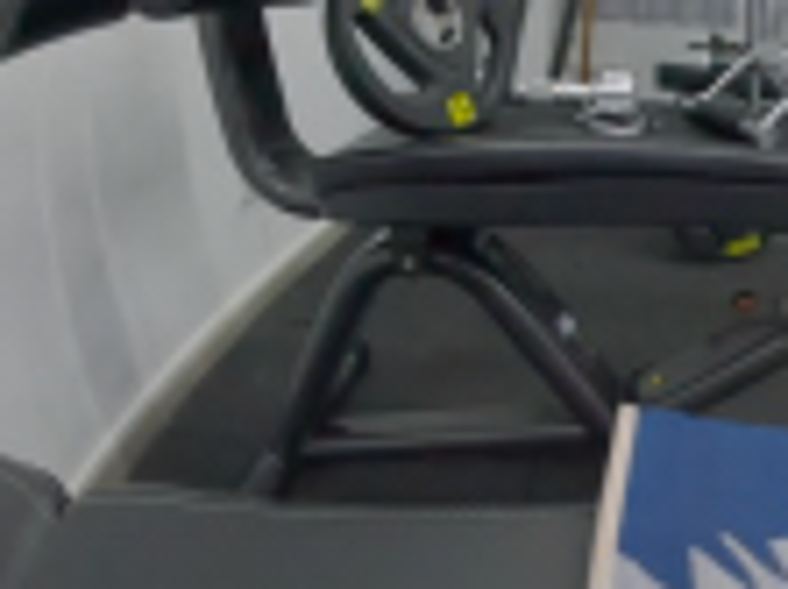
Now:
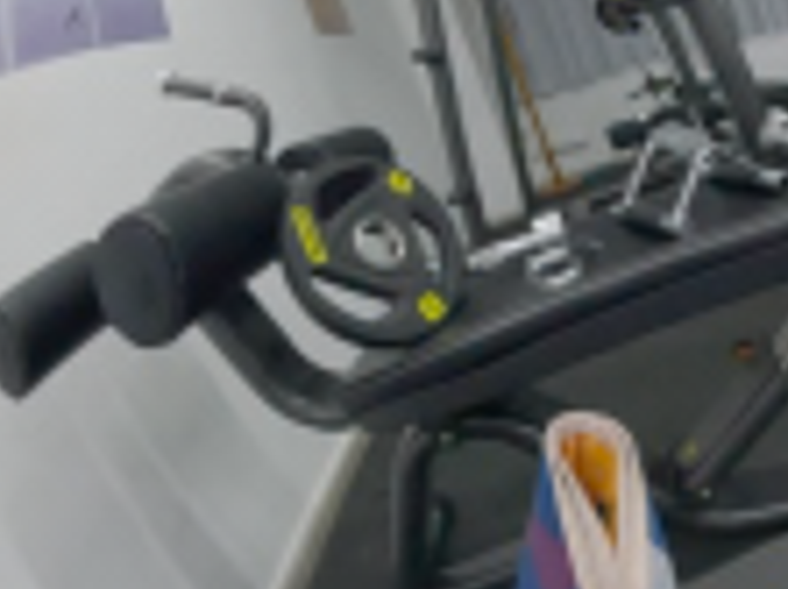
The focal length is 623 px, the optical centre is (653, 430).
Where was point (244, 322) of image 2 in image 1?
[252, 70]
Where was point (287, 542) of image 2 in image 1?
[188, 337]
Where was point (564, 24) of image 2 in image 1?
out of view
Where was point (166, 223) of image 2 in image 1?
out of view
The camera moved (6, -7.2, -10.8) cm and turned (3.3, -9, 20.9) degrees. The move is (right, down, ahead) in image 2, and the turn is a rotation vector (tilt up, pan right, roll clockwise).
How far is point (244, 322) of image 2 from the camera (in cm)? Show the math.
In image 1: (252, 70)
Lens distortion: too large to triangulate
Depth by eye ≈ 75.6 cm
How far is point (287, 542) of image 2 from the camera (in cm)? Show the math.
In image 1: (188, 337)
Lens distortion: too large to triangulate
Depth by eye ≈ 135.5 cm
